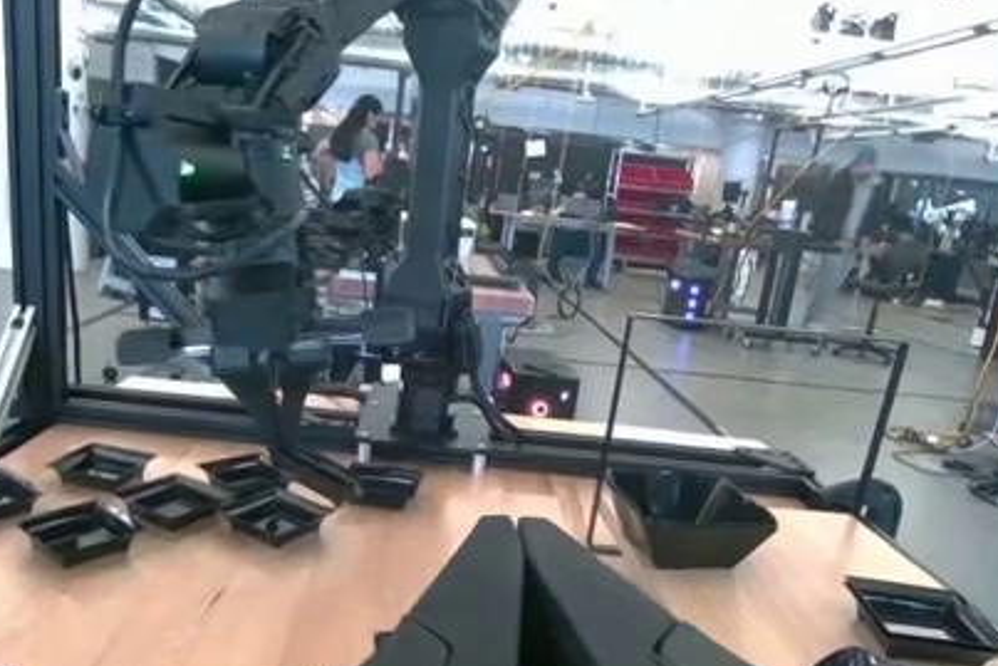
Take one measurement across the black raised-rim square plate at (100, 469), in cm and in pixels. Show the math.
Actual size ≈ 6.7 cm
Edges: (57, 458), (142, 475)
Size in pixels = √((142 − 57)² + (475 − 458)²) = 87 px
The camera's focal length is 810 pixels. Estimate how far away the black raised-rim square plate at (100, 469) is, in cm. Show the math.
Depth = focal length × actual size / size in pixels = 810 × 6.7 / 87 = 62.4 cm
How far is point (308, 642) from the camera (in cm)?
41.8
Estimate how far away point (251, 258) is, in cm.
44.2
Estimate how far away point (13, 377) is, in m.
0.66
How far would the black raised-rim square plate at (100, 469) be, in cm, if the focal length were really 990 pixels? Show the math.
Depth = focal length × actual size / size in pixels = 990 × 6.7 / 87 = 76.2 cm
